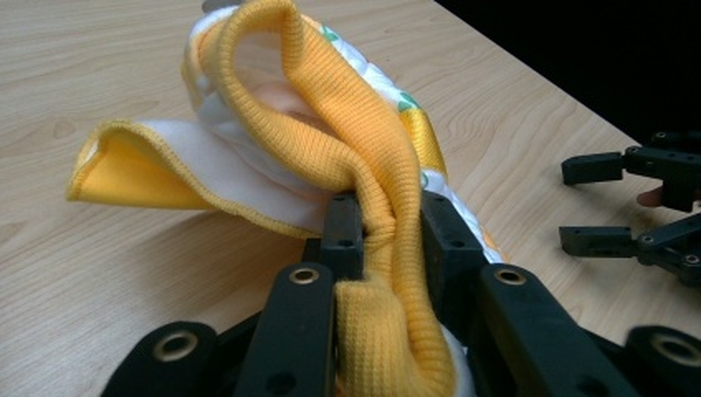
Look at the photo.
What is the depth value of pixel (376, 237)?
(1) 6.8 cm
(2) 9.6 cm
2
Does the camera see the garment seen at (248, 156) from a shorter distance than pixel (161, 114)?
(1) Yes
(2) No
1
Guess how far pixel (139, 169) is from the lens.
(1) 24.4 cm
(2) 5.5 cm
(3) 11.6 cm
3
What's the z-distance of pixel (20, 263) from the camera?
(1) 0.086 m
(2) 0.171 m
2
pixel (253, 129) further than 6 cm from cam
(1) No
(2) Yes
2
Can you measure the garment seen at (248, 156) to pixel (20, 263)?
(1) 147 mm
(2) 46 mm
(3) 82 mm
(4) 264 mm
1
